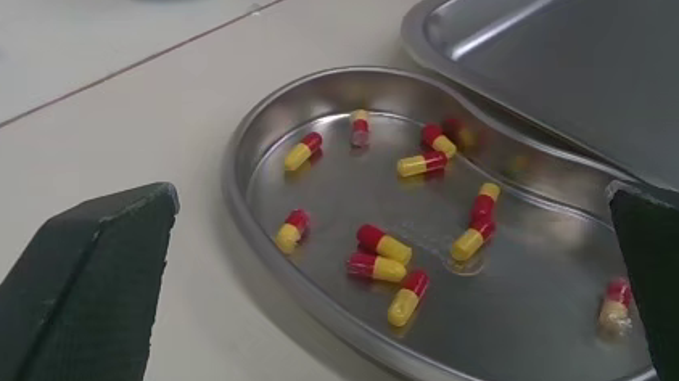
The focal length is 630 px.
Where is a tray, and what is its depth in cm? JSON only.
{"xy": [502, 338], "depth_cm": 20.1}
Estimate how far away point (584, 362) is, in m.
0.19
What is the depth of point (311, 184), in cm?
25.5
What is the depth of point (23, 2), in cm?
37.2
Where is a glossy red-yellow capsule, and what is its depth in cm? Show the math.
Pixel: (362, 266)
Endpoints: (348, 263), (405, 272)
Apparent span = sqrt((405 - 348)^2 + (272 - 263)^2) = 58 px
Physical span: about 2.0 cm
Distance = focal length * physical span / apparent span = 630 * 2.0 / 58 = 21.7 cm
